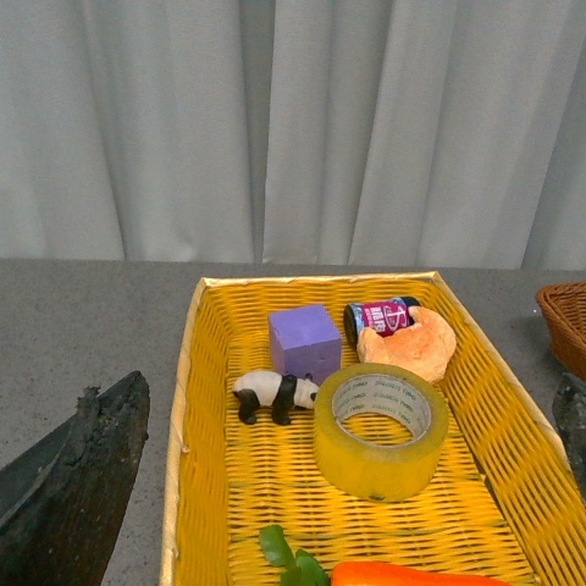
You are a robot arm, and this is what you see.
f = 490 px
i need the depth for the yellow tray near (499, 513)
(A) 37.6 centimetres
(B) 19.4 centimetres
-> A
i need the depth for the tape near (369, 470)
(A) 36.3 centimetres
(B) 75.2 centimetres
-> A
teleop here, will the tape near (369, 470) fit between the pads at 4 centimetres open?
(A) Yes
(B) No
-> B
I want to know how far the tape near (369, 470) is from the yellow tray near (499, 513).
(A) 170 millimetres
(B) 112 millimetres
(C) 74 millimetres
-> B
